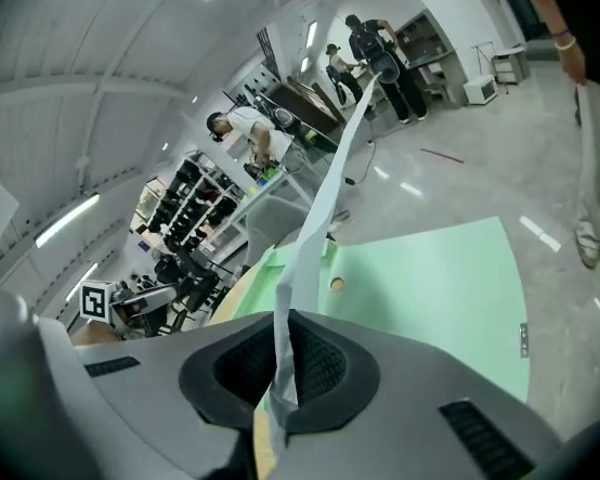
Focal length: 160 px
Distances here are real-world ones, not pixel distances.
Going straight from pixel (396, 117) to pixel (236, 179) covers 9.9 ft.
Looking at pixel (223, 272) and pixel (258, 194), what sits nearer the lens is pixel (258, 194).
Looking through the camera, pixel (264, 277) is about 1.4 ft away.
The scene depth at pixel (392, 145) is 6.1 ft.
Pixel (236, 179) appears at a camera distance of 8.6 ft.
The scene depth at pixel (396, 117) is 7.2 ft.
